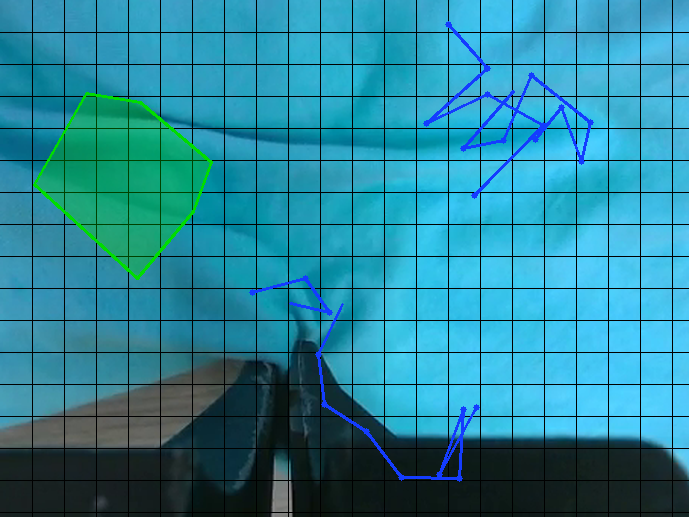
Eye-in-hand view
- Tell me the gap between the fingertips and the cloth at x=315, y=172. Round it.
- Measured from the fingertips, the cloth at x=315, y=172 is 5 cm away.
